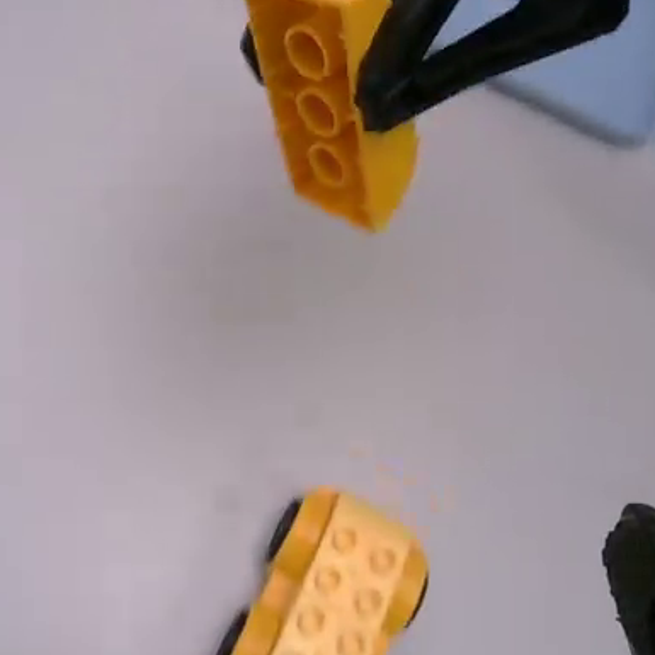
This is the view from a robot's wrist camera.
The vertical component of the yellow-orange hard plastic block located at (313, 26)'s offset from the gripper axis, in the wrist image, is 0.064 m up.
Along the camera's viewing axis, the yellow-orange hard plastic block located at (313, 26) is 0.131 m out.
